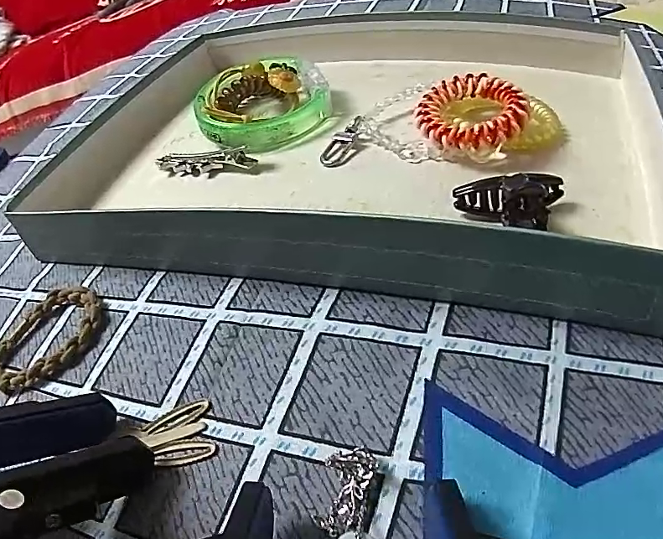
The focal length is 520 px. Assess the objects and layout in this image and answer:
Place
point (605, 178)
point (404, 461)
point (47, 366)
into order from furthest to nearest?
1. point (605, 178)
2. point (47, 366)
3. point (404, 461)

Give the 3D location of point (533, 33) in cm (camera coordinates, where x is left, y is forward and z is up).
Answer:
(-11.9, 27.5, 14.9)

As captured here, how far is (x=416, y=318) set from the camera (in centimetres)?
16.5

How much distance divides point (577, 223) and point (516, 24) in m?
0.164

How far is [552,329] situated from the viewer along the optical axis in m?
0.152

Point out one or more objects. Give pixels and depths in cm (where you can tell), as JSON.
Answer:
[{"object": "grey-green tray", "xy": [360, 266], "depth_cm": 16.9}, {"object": "beige braided band", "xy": [50, 337]}, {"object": "cream hair clip", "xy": [180, 437], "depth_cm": 14.9}]

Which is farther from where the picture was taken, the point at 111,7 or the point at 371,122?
the point at 111,7

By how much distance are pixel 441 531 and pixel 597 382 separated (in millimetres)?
73

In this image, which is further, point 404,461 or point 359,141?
point 359,141

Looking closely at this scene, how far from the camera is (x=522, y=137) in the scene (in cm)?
21.2

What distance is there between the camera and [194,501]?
13.3 centimetres

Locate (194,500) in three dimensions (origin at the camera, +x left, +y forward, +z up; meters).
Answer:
(0.040, 0.134, -0.065)

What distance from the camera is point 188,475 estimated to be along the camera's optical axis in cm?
14.0

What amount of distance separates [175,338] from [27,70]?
1581 mm

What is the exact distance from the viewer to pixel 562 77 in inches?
10.79

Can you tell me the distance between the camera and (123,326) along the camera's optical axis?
0.192 m

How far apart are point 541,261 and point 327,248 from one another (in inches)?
2.64

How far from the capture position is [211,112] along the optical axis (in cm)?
25.9
